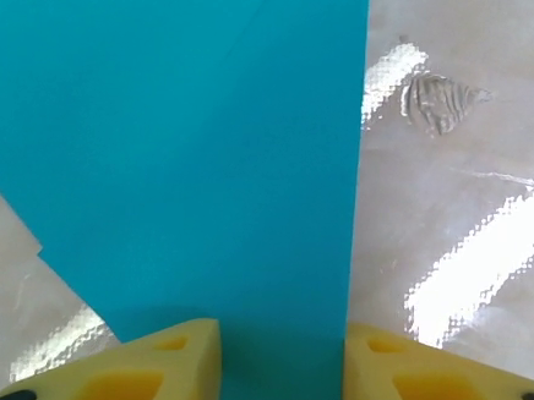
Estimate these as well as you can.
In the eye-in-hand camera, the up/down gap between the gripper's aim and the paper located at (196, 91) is 1.6 inches up.
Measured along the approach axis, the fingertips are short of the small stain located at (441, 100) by 1.3 inches.
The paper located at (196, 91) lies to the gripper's left.
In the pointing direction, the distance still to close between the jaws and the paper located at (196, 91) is 1.3 inches.
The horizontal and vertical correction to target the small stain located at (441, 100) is 1.4 inches right and 1.5 inches up.
